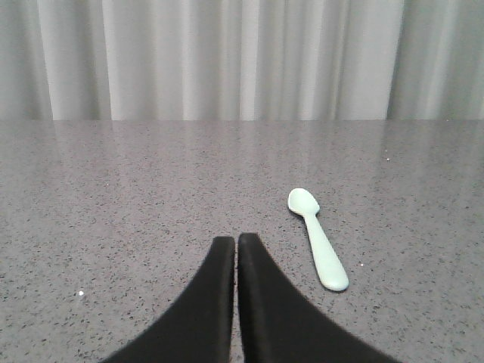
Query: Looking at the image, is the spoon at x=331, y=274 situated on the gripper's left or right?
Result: Right.
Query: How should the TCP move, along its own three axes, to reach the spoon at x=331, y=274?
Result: Right: 0.080 m, down: 0.117 m and forward: 0.142 m.
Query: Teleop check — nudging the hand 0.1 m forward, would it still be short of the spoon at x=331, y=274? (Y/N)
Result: Y.
